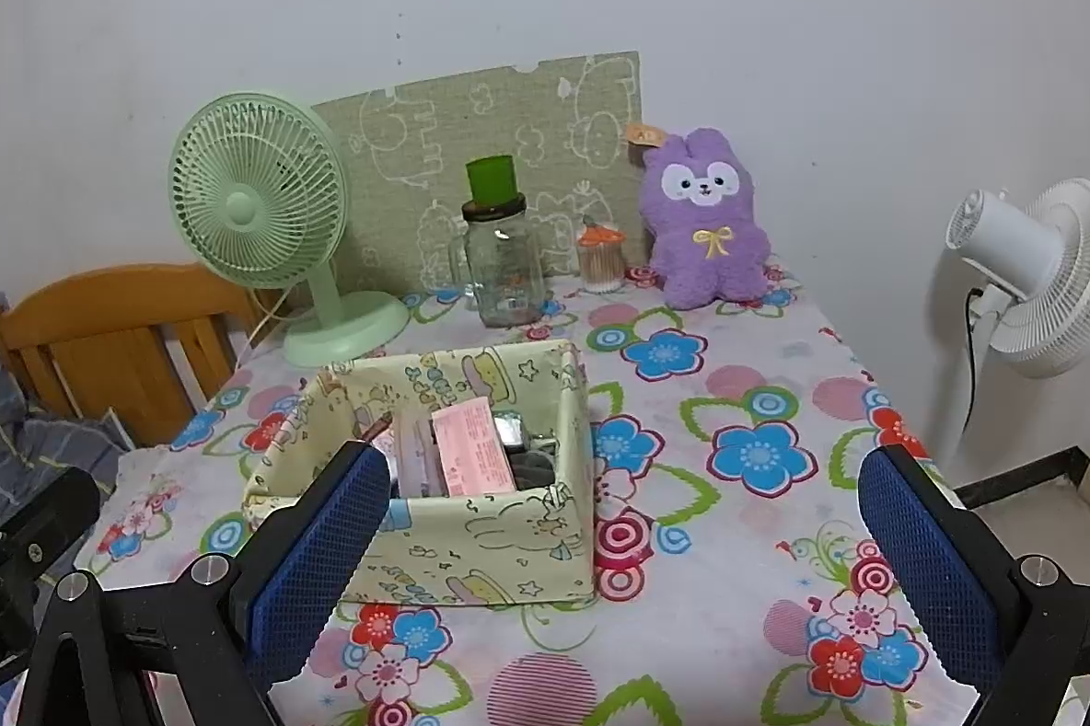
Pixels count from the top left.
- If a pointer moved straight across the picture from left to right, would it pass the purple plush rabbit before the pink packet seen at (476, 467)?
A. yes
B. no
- B
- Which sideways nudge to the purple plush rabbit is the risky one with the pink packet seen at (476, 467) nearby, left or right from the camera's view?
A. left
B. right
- A
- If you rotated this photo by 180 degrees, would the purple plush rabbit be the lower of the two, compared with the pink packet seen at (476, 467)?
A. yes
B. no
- A
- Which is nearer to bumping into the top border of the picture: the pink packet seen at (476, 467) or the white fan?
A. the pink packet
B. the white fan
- B
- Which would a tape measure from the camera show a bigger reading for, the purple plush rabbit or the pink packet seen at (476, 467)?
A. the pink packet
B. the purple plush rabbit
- B
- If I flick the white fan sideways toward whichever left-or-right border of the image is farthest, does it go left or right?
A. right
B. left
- B
